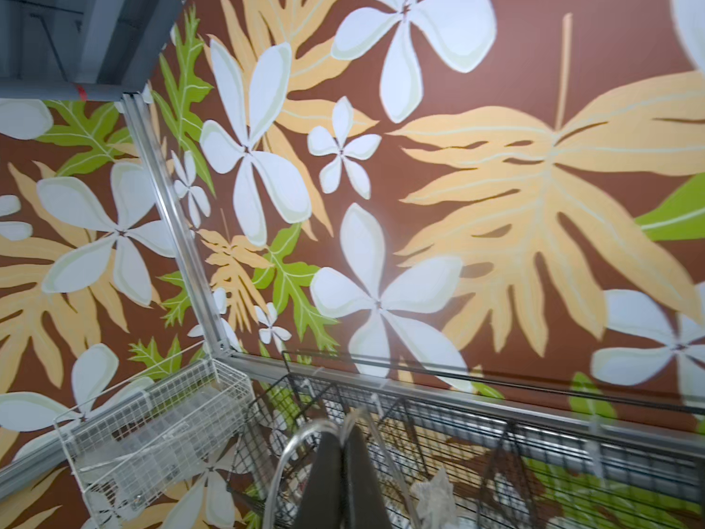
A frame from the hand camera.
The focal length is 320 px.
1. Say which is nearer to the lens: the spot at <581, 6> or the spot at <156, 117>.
The spot at <581, 6>.
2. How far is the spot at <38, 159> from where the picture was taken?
Around 0.517m.
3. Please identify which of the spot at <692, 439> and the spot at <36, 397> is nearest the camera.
The spot at <692, 439>.
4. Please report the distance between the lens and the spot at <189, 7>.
Around 0.432m.
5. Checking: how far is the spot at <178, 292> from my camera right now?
Around 0.669m.
